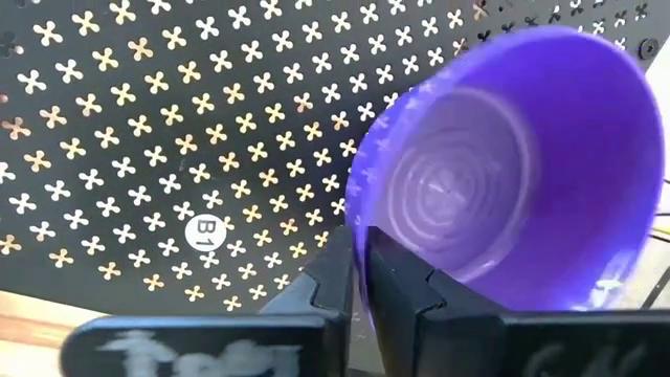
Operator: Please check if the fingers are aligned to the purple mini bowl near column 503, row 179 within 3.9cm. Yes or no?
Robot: No.
